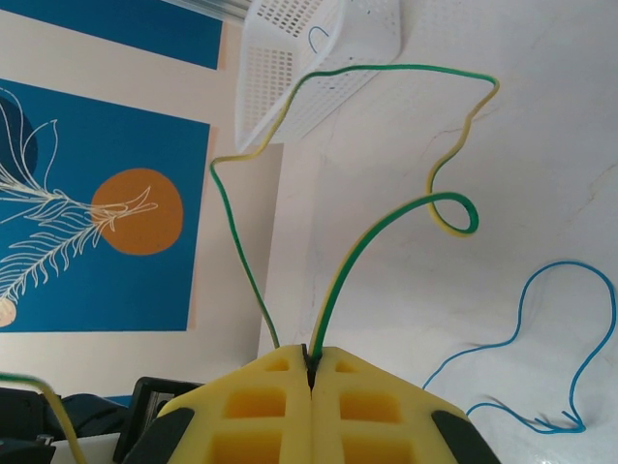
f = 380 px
The spot at <84, 383> and the table seen at <541, 125>: which is further from the camera? Use a full sentence. Answer 'unknown' if you can't see it. For the spot at <84, 383> versus the table seen at <541, 125>, the deeper object is the spot at <84, 383>.
